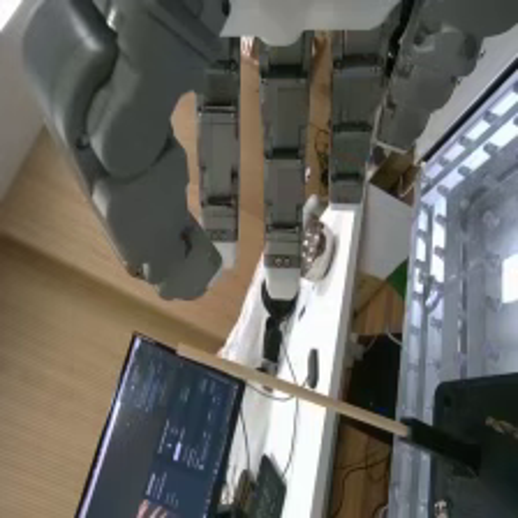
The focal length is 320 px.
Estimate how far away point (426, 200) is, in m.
0.33
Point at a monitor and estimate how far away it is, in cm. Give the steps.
Pixel: (165, 449)
Edges: (107, 425), (226, 463)
Apparent size = √((226 - 107)² + (463 - 425)²) = 125 px
Physical size ≈ 32.0 cm
Distance from the camera = focal length · physical size / apparent size = 320 · 32.0 / 125 = 81.9 cm
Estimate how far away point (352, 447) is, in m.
1.70
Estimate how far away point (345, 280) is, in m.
0.63
